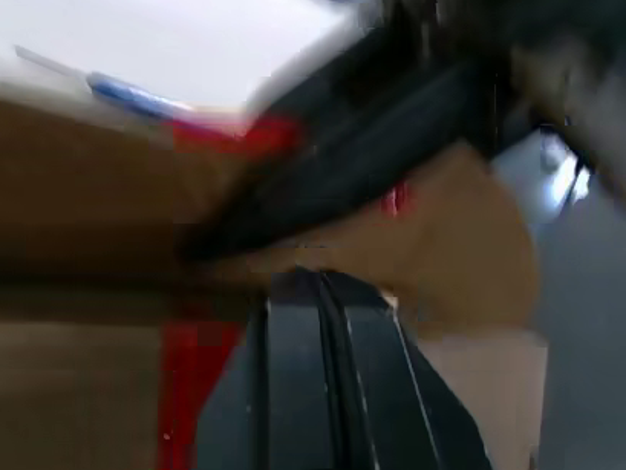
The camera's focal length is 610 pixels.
Q1. From this vantage point, how far off is the point at [234, 374]?
A1. 0.068 metres

Q2. farther from camera: the point at [433, 406] than the point at [429, 153]?
A2. No

Q3. What's nearer the camera in this picture, the point at [366, 293] or the point at [397, 2]?
A3. The point at [366, 293]

